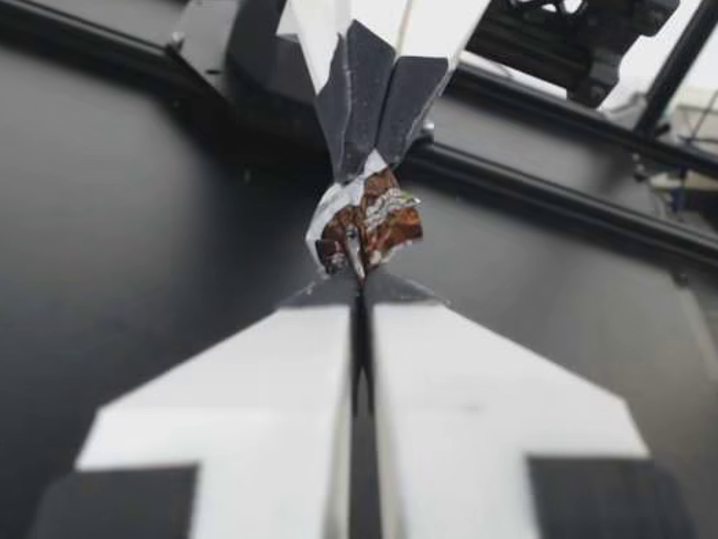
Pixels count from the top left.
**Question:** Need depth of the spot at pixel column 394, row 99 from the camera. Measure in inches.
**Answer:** about 6.9 inches

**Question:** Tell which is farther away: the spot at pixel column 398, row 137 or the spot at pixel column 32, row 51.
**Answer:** the spot at pixel column 32, row 51

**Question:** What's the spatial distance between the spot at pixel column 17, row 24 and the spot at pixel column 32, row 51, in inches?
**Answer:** about 1.2 inches

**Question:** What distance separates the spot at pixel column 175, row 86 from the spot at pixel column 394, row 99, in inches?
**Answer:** about 18.1 inches

